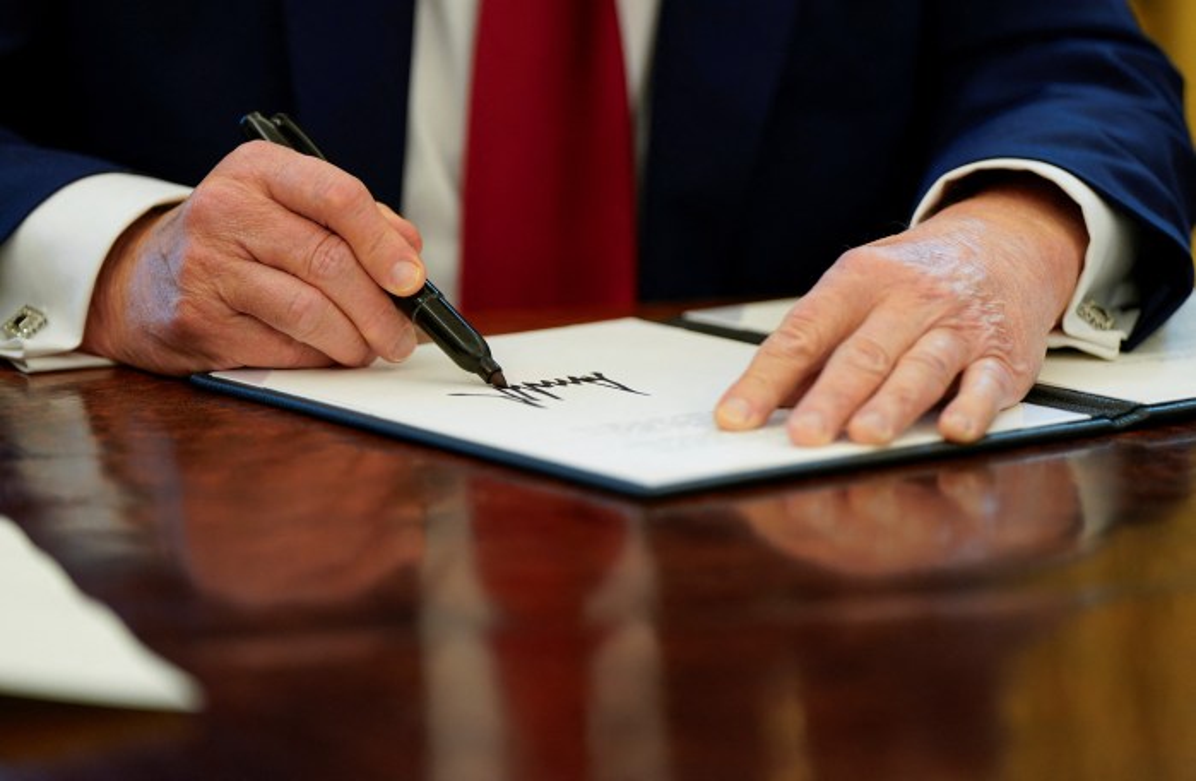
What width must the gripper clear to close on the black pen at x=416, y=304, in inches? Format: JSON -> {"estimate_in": 0.6}
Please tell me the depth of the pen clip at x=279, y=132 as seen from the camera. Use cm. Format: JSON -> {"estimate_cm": 93.7}
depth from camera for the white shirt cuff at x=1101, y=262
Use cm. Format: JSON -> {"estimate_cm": 94.5}
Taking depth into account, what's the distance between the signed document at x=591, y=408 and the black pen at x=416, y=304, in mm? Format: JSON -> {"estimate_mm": 108}
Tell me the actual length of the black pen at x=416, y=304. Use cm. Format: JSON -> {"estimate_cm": 12.8}
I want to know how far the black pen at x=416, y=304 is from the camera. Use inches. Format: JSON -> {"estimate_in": 34.5}
